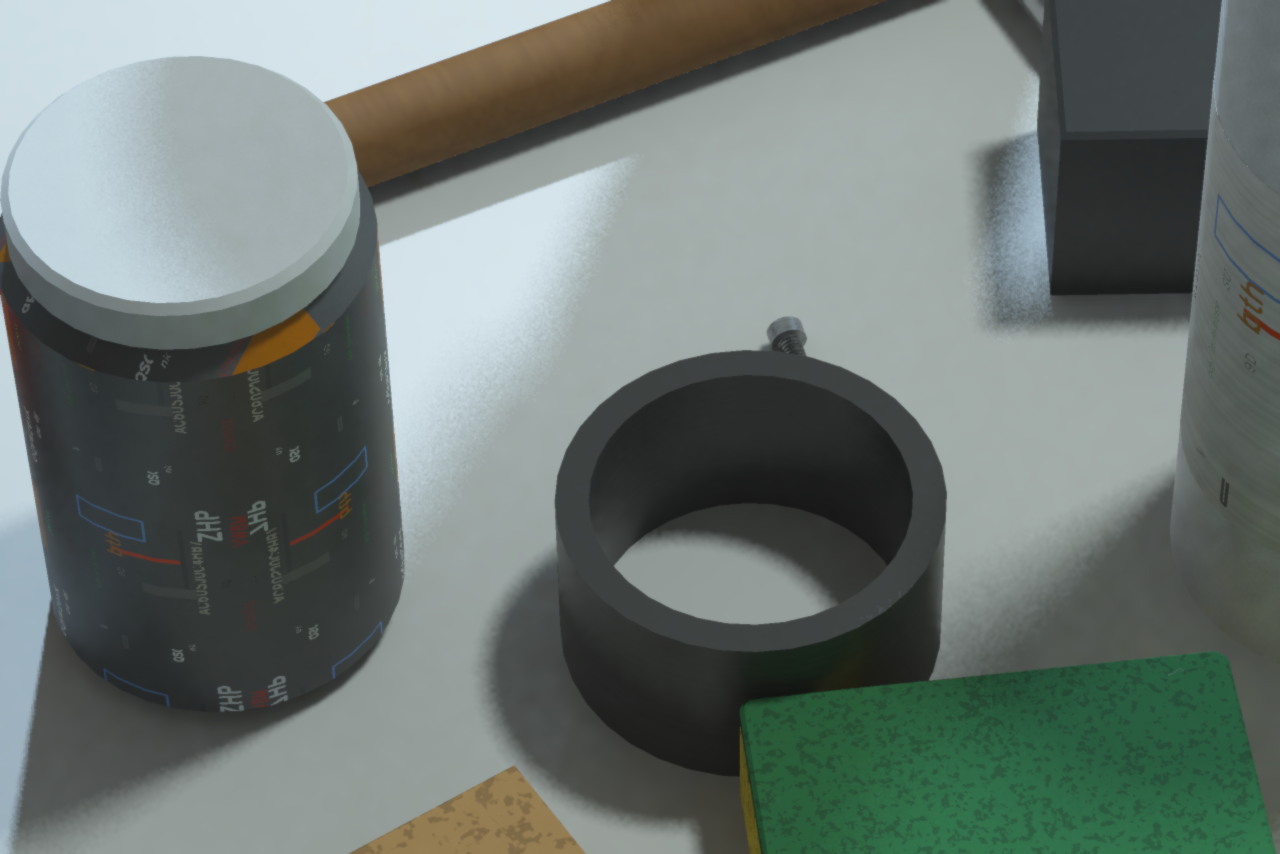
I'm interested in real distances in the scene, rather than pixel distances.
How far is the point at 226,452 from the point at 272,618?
6.2 cm

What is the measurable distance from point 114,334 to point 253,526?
0.221 ft

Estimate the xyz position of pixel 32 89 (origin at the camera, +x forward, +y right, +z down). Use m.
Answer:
(1.344, -0.161, -0.090)

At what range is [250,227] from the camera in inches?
43.79

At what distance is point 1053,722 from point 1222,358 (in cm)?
9.2

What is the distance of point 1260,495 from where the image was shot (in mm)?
1172

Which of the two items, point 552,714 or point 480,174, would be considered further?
point 480,174

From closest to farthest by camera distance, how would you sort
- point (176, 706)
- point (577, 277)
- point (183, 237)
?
1. point (183, 237)
2. point (176, 706)
3. point (577, 277)

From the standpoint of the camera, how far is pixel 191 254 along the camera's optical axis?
110.7cm

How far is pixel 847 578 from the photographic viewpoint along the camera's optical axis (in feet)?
4.04

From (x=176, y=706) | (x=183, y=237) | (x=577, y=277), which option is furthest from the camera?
(x=577, y=277)

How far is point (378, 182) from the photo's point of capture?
1.31 metres

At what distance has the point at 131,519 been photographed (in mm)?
1150

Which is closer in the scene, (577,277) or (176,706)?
(176,706)

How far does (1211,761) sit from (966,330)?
172 millimetres

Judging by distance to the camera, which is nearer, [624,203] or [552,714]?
[552,714]

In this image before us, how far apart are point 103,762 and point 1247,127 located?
0.31m

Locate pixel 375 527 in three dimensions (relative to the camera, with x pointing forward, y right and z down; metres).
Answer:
(1.186, -0.062, 0.024)

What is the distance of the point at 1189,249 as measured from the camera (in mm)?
1275

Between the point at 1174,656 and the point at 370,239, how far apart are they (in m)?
0.21

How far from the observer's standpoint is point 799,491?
124.0cm

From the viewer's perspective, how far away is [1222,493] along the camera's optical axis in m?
1.19

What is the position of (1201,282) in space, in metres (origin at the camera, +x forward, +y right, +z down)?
(1.157, 0.128, -0.033)
